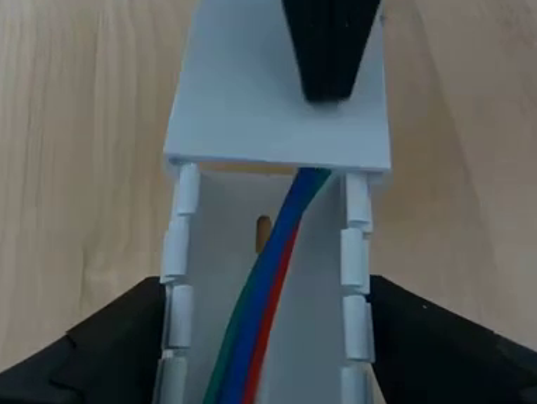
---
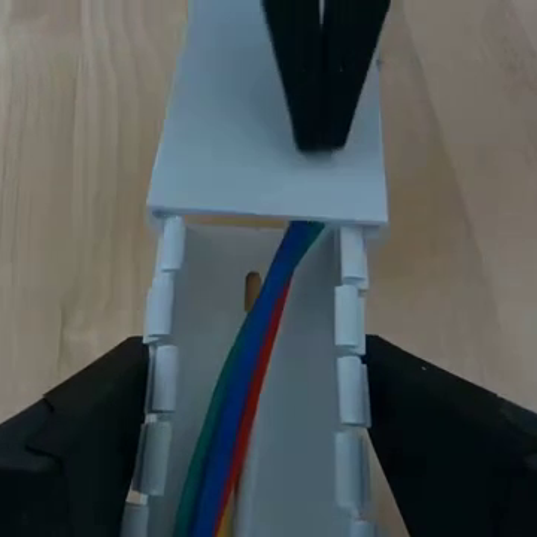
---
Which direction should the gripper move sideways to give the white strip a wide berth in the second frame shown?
right
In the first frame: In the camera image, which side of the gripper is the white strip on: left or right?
left
